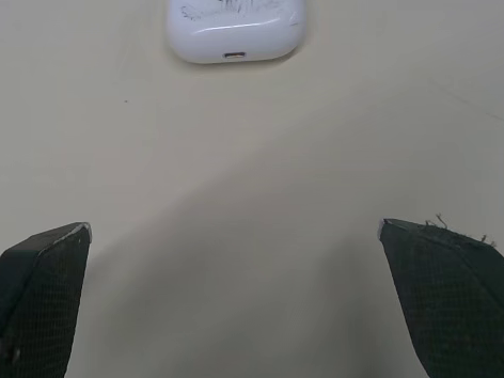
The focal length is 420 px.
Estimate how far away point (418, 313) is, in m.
0.084
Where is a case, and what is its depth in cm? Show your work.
Position in the image: (234, 8)
Edge pixels: (166, 12), (306, 3)
Apparent size = √((306 - 166)² + (12 - 3)²) = 140 px
Physical size ≈ 4.8 cm
Depth = focal length × physical size / apparent size = 420 × 4.8 / 140 = 14.4 cm
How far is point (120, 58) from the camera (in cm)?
16.2
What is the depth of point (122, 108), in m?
0.153
